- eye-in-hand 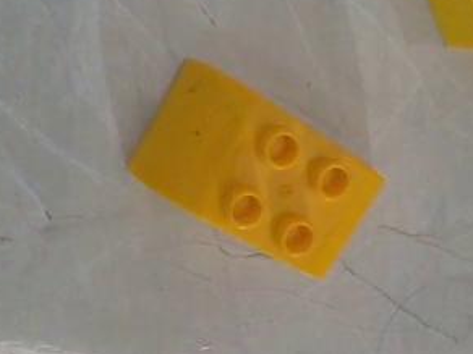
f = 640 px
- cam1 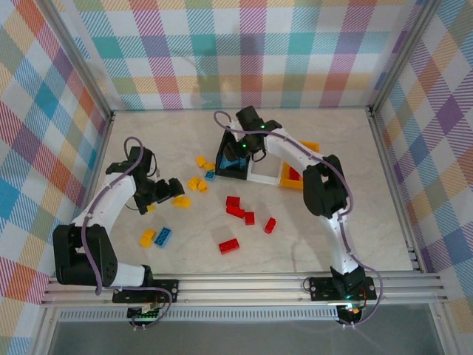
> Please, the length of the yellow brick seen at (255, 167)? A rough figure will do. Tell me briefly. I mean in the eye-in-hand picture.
Somewhere around 61 mm.
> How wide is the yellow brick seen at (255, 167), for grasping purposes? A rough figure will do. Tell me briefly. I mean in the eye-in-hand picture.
About 31 mm.
